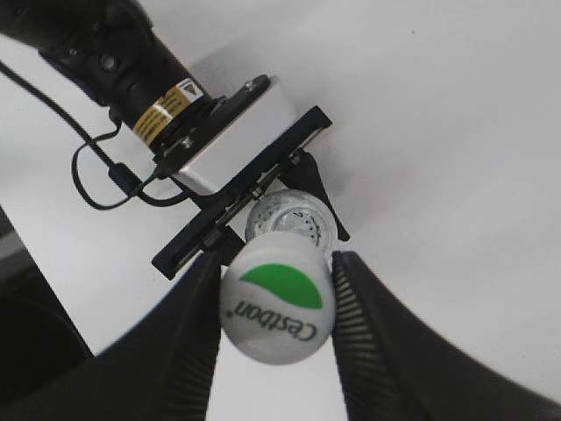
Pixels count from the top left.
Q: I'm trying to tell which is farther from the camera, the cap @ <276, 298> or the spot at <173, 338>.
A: The cap @ <276, 298>
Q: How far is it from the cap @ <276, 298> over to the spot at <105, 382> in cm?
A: 4.8 centimeters
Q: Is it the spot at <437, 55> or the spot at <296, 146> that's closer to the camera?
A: The spot at <296, 146>
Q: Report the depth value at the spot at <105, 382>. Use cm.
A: 6.5 centimeters
